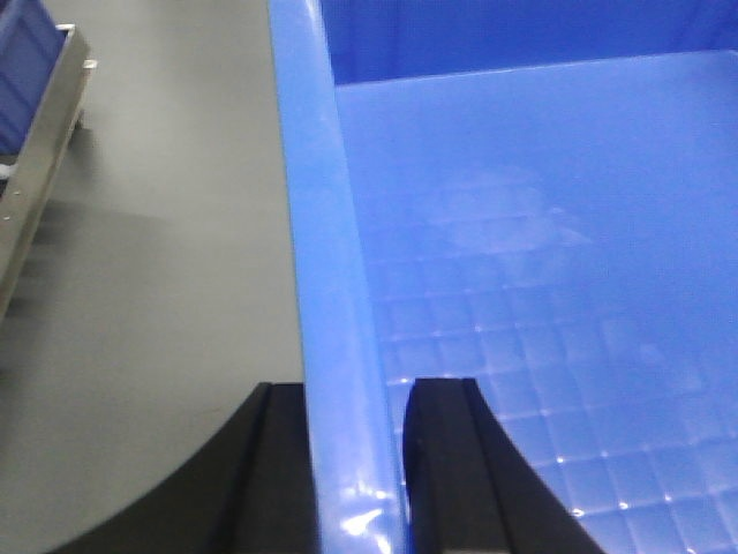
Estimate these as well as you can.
Could you estimate how far the spot at pixel column 626, row 135 is from the camera?
(A) 7.6 in (B) 13.0 in (C) 4.4 in
B
Under 8 in from the camera, the spot at pixel column 461, row 418?
(A) No (B) Yes
B
Tell me if the spot at pixel column 334, row 350 is farther away than the spot at pixel column 547, row 526.
(A) No (B) Yes
B
distance camera the spot at pixel column 321, row 241
(A) 10.5 in (B) 6.9 in (C) 4.6 in
C
Which is the more faraway one, the spot at pixel column 236, row 531 or the spot at pixel column 325, row 207?
(A) the spot at pixel column 236, row 531 (B) the spot at pixel column 325, row 207
B
